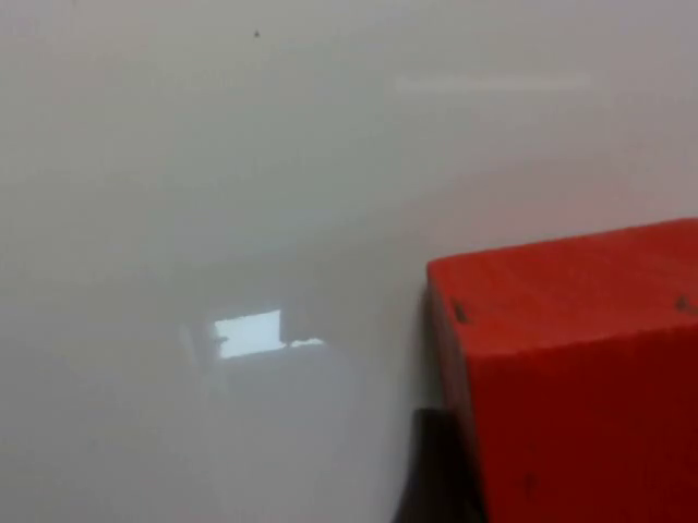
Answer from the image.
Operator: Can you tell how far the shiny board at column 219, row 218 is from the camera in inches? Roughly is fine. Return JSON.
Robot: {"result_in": 5}
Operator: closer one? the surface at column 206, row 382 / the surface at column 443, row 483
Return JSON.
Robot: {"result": "surface at column 443, row 483"}
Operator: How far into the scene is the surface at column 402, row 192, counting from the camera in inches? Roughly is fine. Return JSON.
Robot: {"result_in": 5}
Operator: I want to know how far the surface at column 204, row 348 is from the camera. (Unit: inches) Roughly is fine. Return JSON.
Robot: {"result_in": 5}
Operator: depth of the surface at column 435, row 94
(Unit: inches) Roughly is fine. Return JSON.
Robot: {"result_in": 5}
